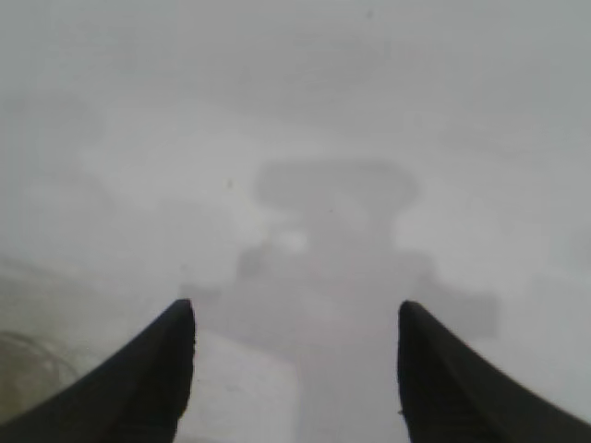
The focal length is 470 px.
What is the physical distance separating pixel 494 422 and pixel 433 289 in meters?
0.194

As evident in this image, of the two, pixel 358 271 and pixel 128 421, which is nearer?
pixel 128 421

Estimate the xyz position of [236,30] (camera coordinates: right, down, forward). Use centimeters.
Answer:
(-3.6, -10.6, 27.9)

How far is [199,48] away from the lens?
0.279m

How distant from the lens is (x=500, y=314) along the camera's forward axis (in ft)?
0.838

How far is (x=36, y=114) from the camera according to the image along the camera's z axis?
11.12 inches

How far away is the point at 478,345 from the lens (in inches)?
10.04

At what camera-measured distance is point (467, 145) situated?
264mm

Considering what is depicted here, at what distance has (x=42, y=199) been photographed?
0.913 ft

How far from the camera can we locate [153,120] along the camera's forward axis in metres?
0.278

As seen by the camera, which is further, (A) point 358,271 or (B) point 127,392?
(A) point 358,271

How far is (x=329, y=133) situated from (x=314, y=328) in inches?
4.33

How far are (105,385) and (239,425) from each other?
19.9 centimetres

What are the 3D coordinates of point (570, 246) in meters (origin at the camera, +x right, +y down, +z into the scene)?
(0.145, 0.019, 0.255)

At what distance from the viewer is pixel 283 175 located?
0.270 metres

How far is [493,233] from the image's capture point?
0.259 metres

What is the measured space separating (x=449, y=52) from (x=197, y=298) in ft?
0.654

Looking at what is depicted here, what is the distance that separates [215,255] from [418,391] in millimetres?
182

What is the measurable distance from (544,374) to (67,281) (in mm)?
266

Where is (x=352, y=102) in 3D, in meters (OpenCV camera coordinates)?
(0.031, -0.062, 0.271)
